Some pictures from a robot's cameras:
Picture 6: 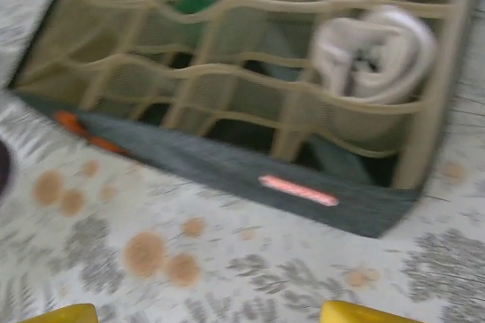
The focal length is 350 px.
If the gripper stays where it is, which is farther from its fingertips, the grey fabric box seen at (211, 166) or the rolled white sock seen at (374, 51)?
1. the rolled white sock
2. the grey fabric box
1
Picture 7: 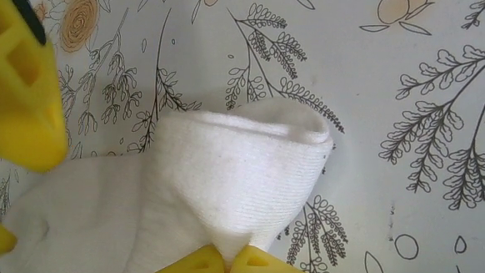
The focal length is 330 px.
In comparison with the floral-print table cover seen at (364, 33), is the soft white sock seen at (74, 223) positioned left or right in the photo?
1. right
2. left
2
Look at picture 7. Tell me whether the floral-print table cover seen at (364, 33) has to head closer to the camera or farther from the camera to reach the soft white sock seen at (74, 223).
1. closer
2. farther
2
